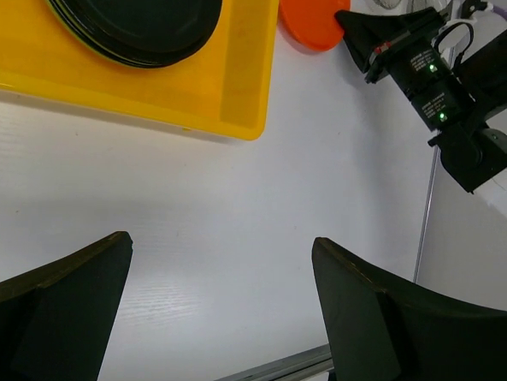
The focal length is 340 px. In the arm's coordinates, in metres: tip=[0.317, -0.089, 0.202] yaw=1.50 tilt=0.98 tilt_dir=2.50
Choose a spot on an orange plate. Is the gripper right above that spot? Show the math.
Orange plate: pixel (308, 18)
Going straight down, the gripper lands at: (92, 203)
Gap right in the picture ≈ 0.264 m
Gap up in the picture ≈ 0.222 m
Picture right, in the arm's axes = (cos(yaw), sin(yaw)) = (cos(1.50), sin(1.50)) = (0.071, 0.997)
Picture up, in the arm's axes = (-sin(yaw), cos(yaw)) = (-0.997, 0.071)
Move = gap right * picture right + gap up * picture up = 0.264 * (0.071, 0.997) + 0.222 * (-0.997, 0.071) = (-0.203, 0.279) m
Goal = tip + move = (0.317, -0.089) + (-0.203, 0.279) = (0.114, 0.190) m
Distance to move = sqrt((-0.203)^2 + 0.279^2) = 0.345 m
Lined up (within 0.02 m)? 0.345 >= 0.02, so no
